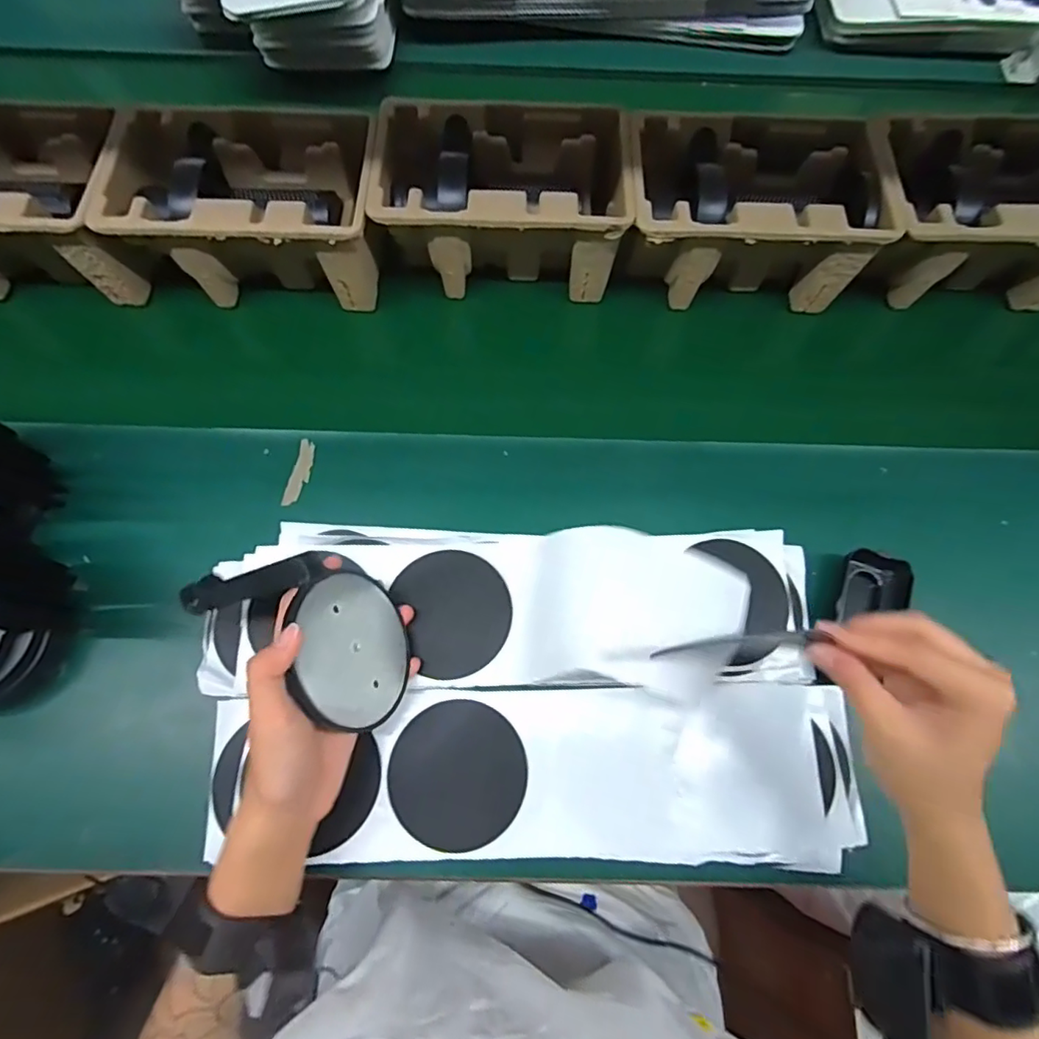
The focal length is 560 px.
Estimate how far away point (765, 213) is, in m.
0.480
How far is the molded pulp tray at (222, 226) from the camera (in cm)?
52.5
